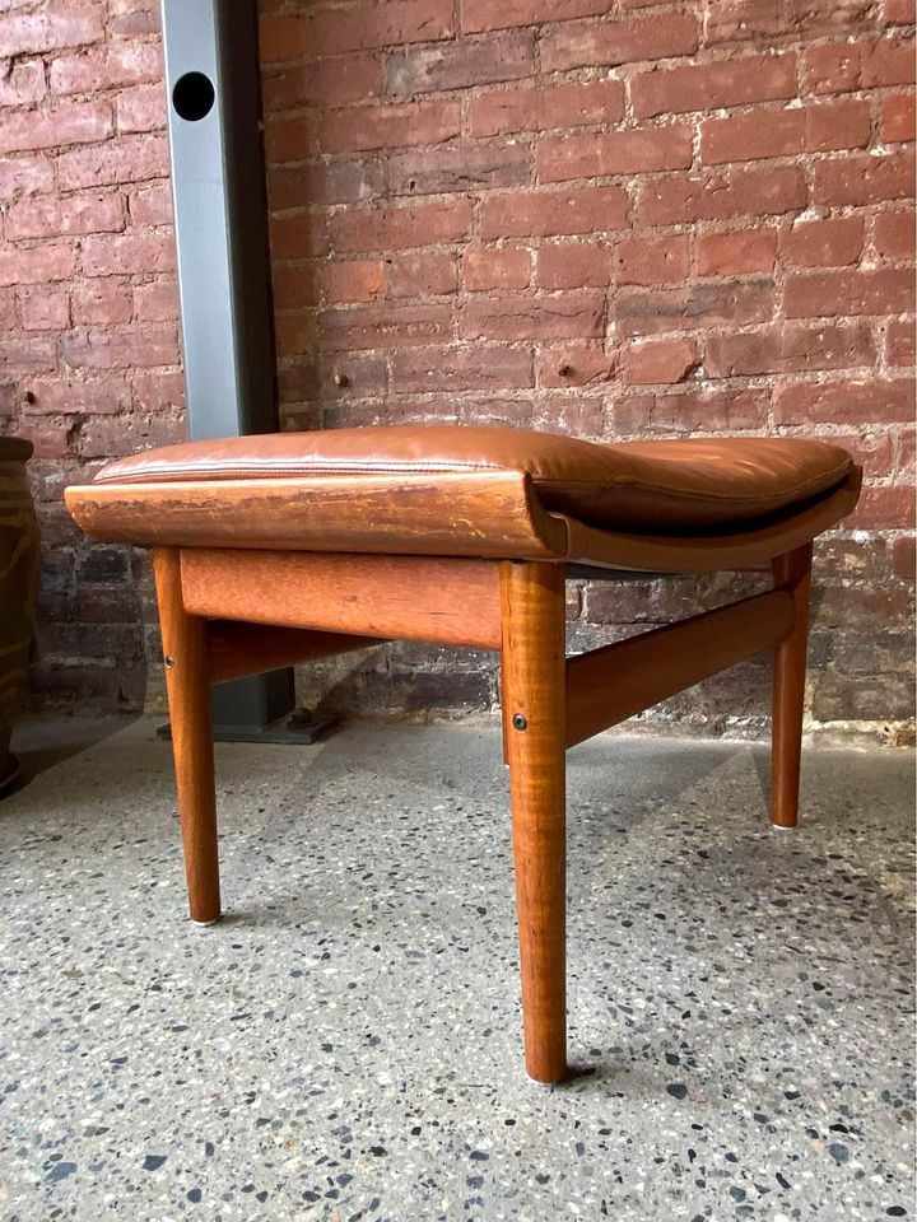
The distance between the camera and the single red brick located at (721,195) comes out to 1.5 metres.
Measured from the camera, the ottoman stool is 0.8 metres away.
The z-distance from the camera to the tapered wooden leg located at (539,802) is 0.8 metres.
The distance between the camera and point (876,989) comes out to 1.0 metres.
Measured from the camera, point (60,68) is 1.7 metres away.
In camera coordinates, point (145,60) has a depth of 1.7 metres.
